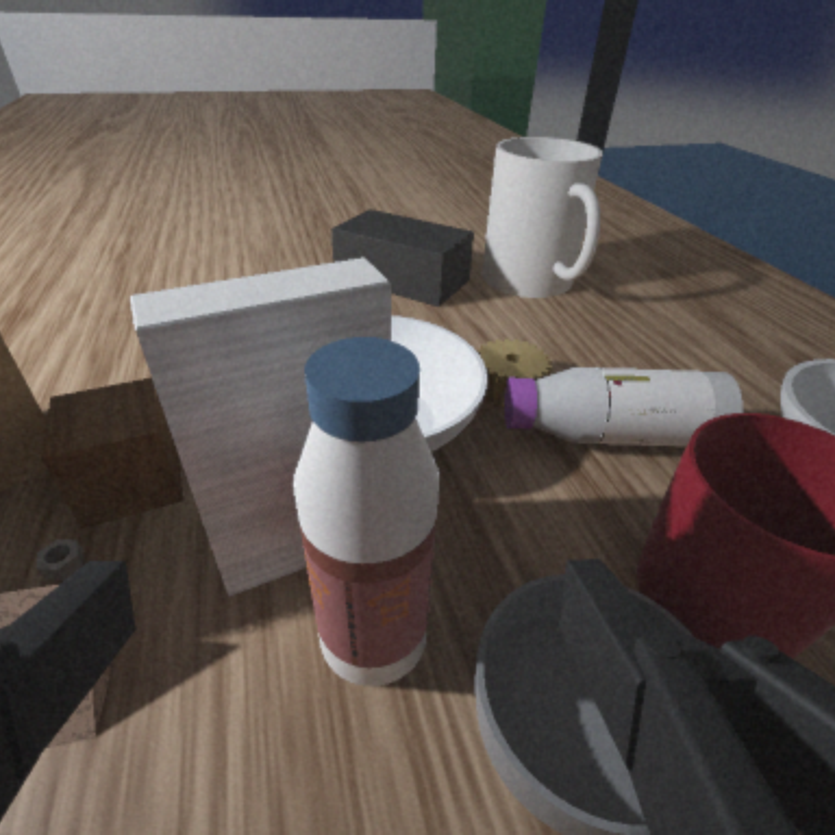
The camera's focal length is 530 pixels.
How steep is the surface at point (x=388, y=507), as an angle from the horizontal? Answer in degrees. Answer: 70°
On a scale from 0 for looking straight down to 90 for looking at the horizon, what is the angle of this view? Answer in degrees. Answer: 51°
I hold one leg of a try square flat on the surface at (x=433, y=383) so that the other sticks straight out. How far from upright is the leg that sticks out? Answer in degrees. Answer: 42°
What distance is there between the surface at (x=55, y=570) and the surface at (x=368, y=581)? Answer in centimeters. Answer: 16cm
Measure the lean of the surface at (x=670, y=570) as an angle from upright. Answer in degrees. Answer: 2°
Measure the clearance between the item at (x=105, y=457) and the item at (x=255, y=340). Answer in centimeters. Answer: 5cm
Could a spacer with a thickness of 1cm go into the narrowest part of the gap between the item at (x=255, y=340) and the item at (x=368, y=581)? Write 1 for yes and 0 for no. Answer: 1
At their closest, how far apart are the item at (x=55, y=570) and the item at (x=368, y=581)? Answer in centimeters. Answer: 12cm
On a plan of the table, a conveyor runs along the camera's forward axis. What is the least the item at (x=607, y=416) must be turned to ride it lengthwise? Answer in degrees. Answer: 89°
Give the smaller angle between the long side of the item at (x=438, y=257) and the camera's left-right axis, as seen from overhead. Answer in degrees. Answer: 29°
